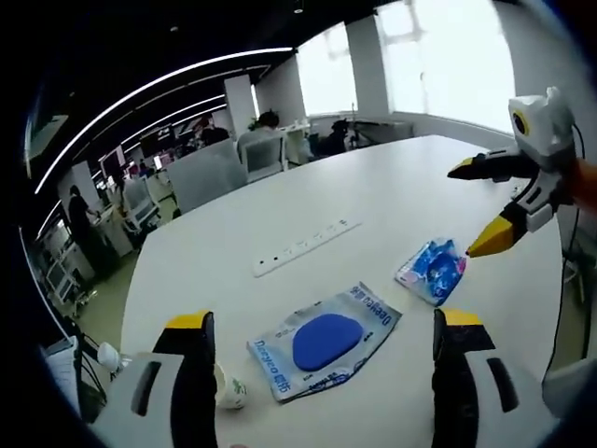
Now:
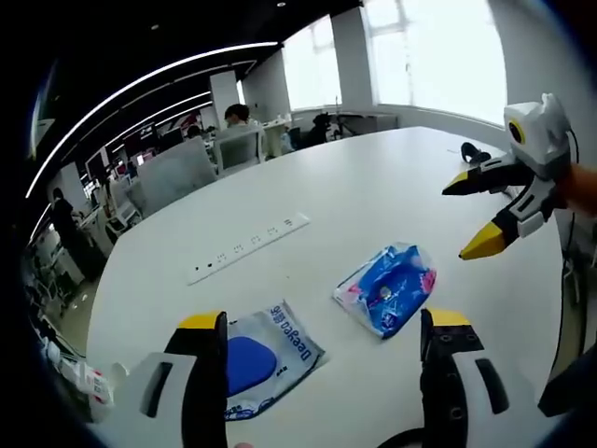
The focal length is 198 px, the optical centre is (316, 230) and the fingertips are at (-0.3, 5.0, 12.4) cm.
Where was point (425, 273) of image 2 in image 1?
[458, 260]
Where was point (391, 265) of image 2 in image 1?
[435, 254]
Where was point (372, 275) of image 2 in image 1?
[422, 262]
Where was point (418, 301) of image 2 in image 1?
[455, 280]
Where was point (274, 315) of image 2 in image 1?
[355, 293]
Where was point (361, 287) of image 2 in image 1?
[416, 270]
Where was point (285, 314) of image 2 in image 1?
[365, 291]
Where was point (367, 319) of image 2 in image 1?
[424, 292]
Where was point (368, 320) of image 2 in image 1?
[425, 293]
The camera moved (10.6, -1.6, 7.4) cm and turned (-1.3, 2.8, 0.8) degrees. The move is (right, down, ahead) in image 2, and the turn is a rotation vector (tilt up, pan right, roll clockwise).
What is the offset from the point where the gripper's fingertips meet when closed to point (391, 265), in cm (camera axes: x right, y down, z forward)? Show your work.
In image 1: (435, 254)
Lens distortion: too large to triangulate
Depth ≈ 27.1 cm
Right of the camera ≈ 10.8 cm
Down from the camera ≈ 5.1 cm
From the fingertips = (right, down, depth) - fingertips = (10.8, 5.1, 27.1) - (-0.3, 5.0, 12.4) = (11.1, 0.1, 14.7) cm
Would the fingertips close on that exact spot? no
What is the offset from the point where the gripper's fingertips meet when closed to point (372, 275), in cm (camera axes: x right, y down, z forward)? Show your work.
In image 1: (422, 262)
Lens distortion: too large to triangulate
Depth ≈ 27.9 cm
Right of the camera ≈ 8.2 cm
Down from the camera ≈ 6.7 cm
From the fingertips = (right, down, depth) - fingertips = (8.2, 6.7, 27.9) - (-0.3, 5.0, 12.4) = (8.5, 1.7, 15.5) cm
Would the fingertips close on that exact spot? no
